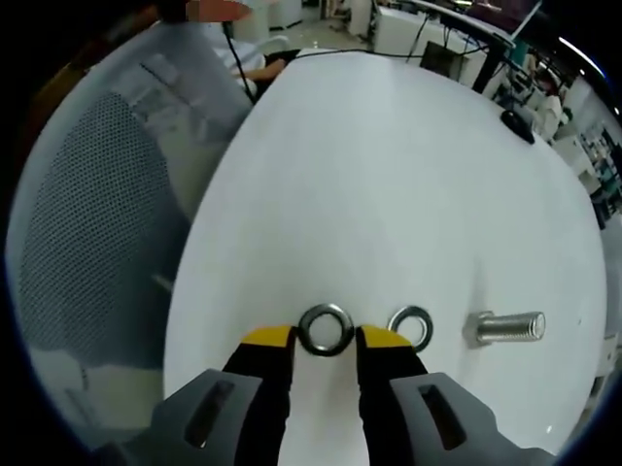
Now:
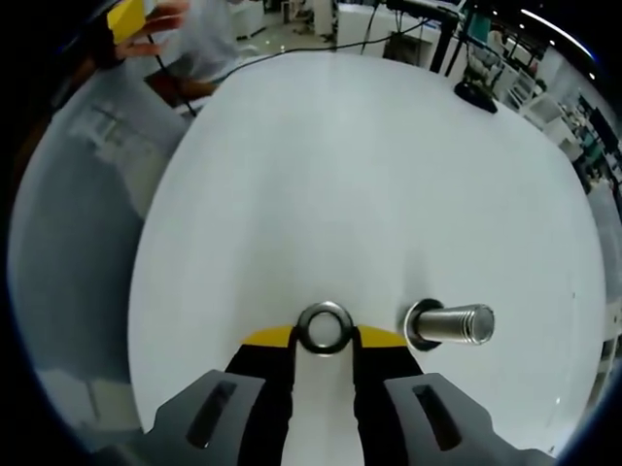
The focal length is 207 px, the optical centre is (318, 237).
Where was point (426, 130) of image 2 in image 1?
[481, 154]
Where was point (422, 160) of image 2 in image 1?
[481, 184]
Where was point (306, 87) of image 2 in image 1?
[372, 93]
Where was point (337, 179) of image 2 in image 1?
[418, 193]
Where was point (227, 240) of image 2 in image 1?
[313, 242]
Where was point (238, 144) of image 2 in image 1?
[313, 139]
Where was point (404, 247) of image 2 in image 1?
[471, 263]
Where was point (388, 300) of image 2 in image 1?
[458, 310]
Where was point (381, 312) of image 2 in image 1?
[453, 320]
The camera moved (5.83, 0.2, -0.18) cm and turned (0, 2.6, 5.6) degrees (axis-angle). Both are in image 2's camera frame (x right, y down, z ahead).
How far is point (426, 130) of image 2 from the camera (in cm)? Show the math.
In image 1: (481, 154)
Lens distortion: too large to triangulate
Depth ≈ 19.3 cm
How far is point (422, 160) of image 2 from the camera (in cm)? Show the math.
In image 1: (481, 184)
Lens distortion: too large to triangulate
Depth ≈ 17.4 cm
